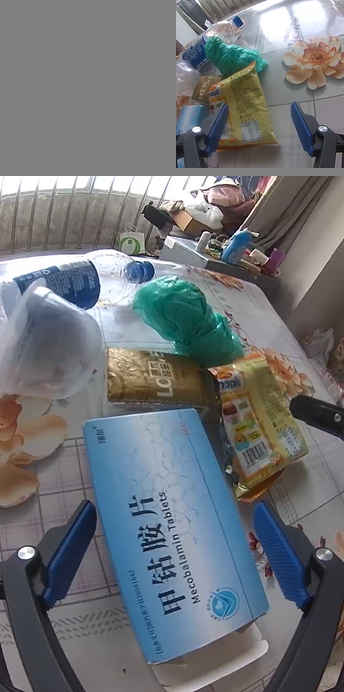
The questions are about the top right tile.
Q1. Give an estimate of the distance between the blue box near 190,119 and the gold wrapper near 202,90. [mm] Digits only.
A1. 55

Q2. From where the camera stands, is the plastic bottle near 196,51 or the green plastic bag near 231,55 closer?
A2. green plastic bag

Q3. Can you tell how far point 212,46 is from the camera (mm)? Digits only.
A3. 179

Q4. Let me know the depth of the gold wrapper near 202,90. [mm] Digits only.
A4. 196

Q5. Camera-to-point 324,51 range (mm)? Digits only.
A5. 166

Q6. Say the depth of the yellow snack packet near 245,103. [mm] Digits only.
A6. 148

